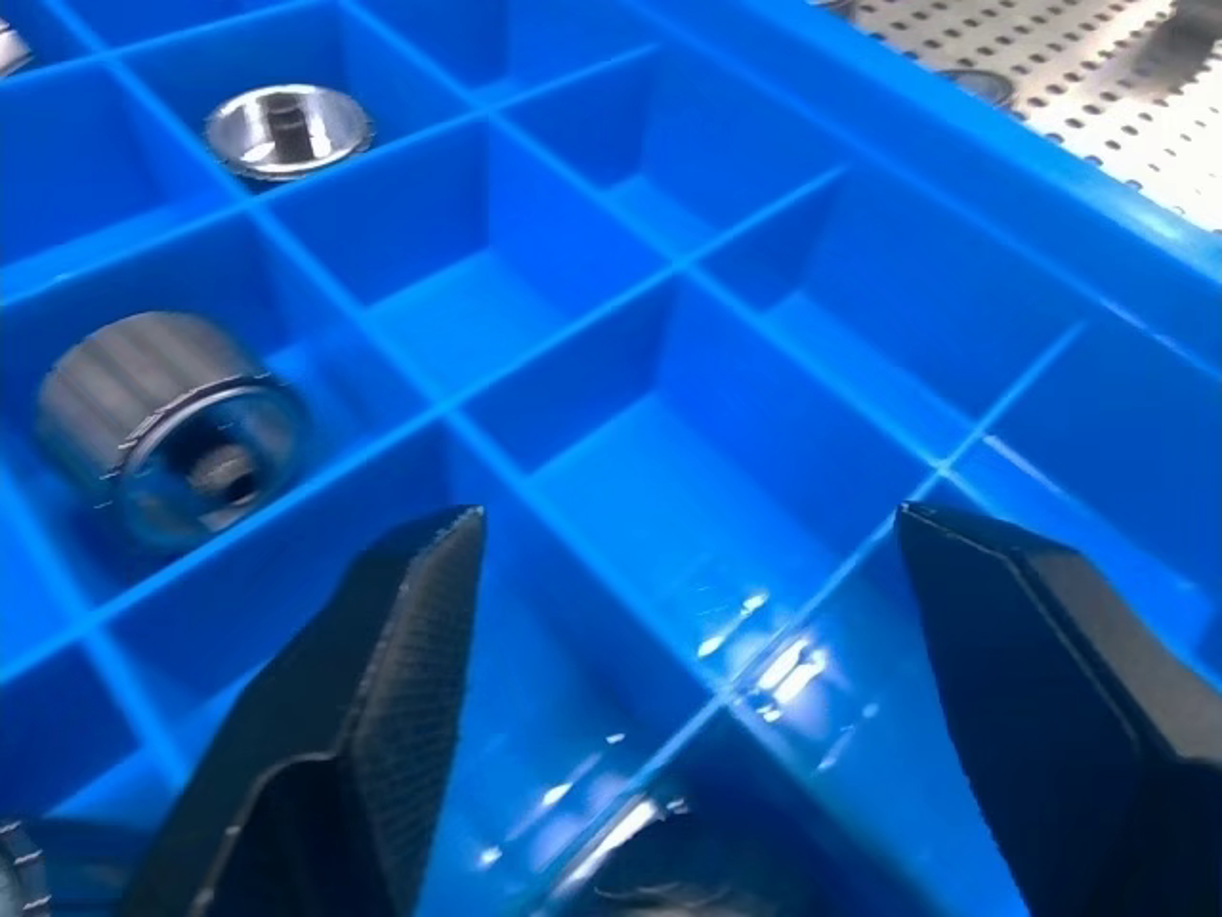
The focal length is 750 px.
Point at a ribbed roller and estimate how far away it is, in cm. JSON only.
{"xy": [165, 421], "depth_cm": 11.9}
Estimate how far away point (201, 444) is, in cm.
12.7
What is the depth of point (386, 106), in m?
0.187
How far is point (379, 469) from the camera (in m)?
0.121
